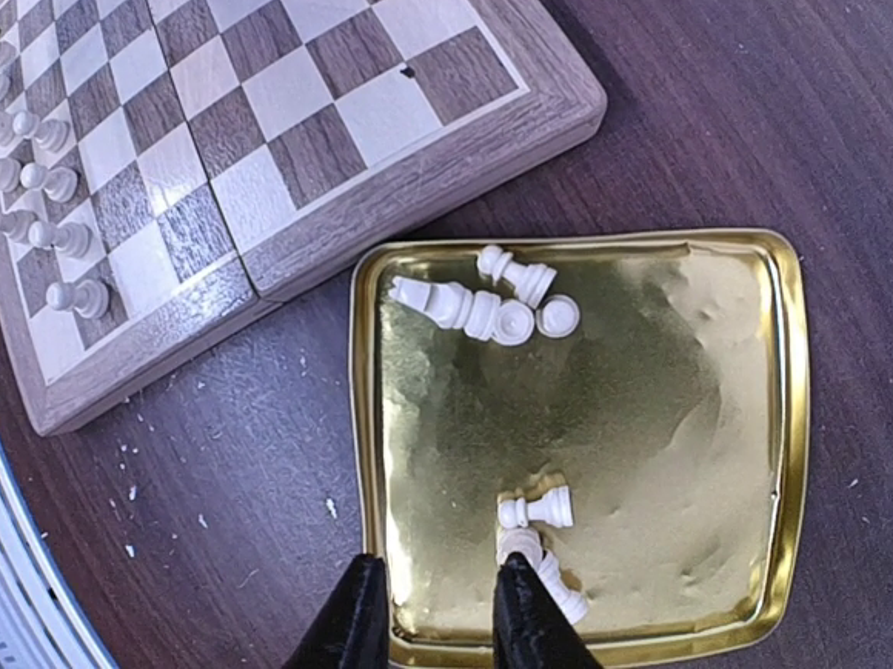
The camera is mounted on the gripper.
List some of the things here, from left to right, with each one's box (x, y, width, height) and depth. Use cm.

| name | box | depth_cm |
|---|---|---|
| white chess piece | [12, 111, 57, 41] | 19.2 |
| white chess piece | [20, 163, 59, 40] | 18.8 |
| white chess piece | [28, 221, 63, 37] | 18.6 |
| white chess piece | [46, 280, 63, 40] | 18.1 |
| gold metal tray | [351, 231, 457, 436] | 18.5 |
| white chess piece | [390, 277, 144, 67] | 18.0 |
| white chess piece | [477, 245, 80, 64] | 18.1 |
| white chess piece | [499, 486, 75, 43] | 17.7 |
| white chess piece | [536, 295, 44, 43] | 16.7 |

